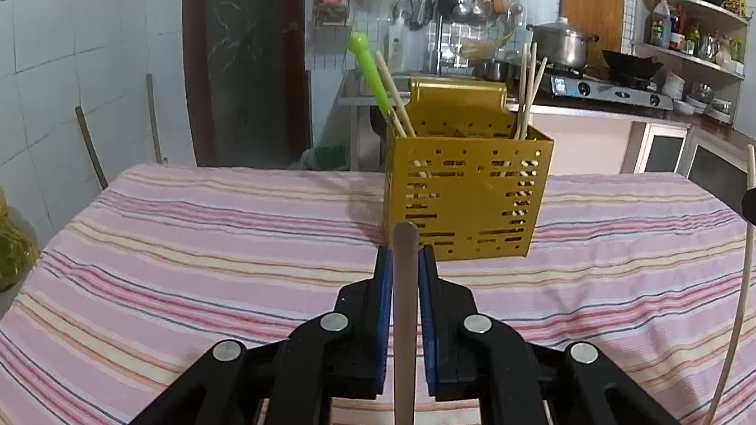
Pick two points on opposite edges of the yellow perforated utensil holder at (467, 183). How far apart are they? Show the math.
Real span ≈ 18.7 cm
Edges: (459, 259), (476, 80)
Span in the image = √((476 - 459)² + (259 - 80)²) = 180 px
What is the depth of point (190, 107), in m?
1.489
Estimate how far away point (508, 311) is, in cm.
27.3
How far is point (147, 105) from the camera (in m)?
1.394
